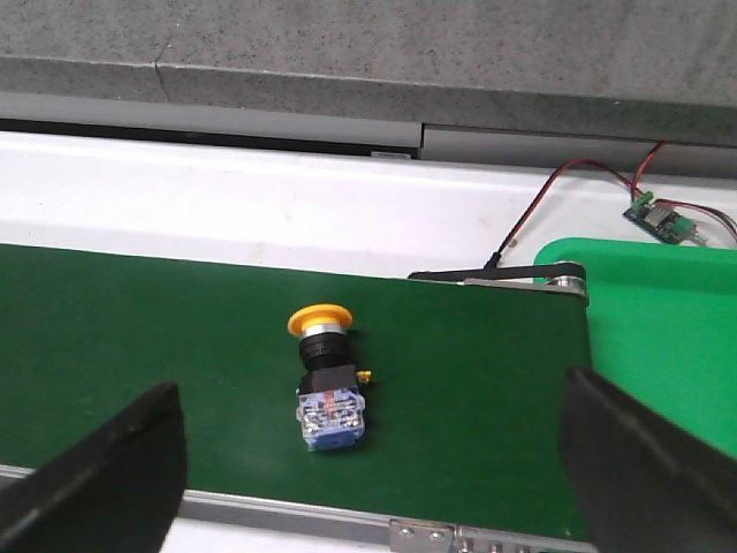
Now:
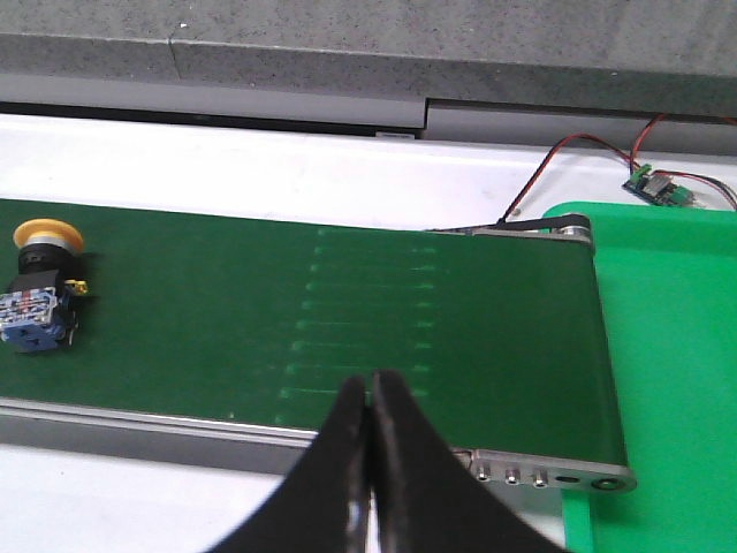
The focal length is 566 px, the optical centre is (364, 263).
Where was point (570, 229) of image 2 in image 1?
[564, 280]
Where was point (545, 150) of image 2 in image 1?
[545, 173]
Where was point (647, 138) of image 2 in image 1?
[651, 164]
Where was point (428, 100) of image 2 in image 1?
[424, 125]
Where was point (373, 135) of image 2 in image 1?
[368, 155]
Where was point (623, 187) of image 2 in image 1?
[624, 215]
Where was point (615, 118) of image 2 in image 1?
[617, 142]
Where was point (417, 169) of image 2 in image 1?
[412, 194]
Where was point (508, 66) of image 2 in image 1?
[506, 93]
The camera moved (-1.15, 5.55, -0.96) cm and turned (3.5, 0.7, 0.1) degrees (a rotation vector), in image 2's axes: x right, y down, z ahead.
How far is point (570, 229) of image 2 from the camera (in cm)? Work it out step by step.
Match in image 1: (564, 280)
Lens distortion: small
Without the rotation = (564, 280) rotated by (-3.5, -0.7, -0.1) degrees = (557, 314)
Disparity in y = 314 - 229 = 85 px
Pixels from centre = 314 - 263 = 51 px
Depth = (focal length * move down - pixels from centre * move ahead) / disparity = (566 * 5.55 - 51 * (-0.96)) / 85 = (3141.3 - (-48.96)) / 85 = 3190.26 / 85 = 37.5 cm
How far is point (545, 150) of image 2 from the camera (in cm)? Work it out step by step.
Match in image 1: (545, 173)
Lens distortion: small
Without the rotation = (545, 173) rotated by (-3.5, -0.7, -0.1) degrees = (536, 208)
Disparity in y = 208 - 150 = 58 px
Pixels from centre = 208 - 263 = -55 px
Depth = (focal length * move down - pixels from centre * move ahead) / disparity = (566 * 5.55 - (-55) * (-0.96)) / 58 = (3141.3 - 52.8) / 58 = 3088.5 / 58 = 53.2 cm
